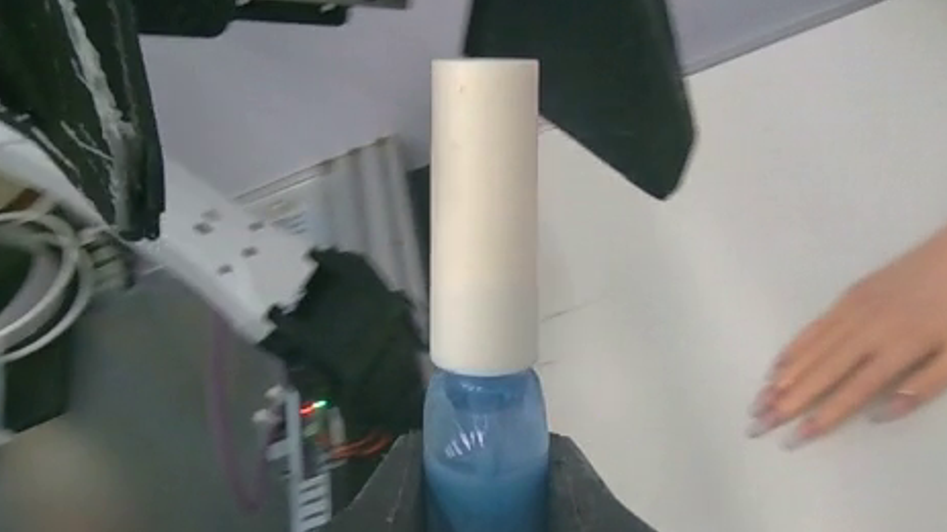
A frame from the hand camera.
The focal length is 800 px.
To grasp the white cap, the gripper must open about 1.5 cm.
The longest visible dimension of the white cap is 4.5 cm.
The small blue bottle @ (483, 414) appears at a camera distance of 12.5 cm.
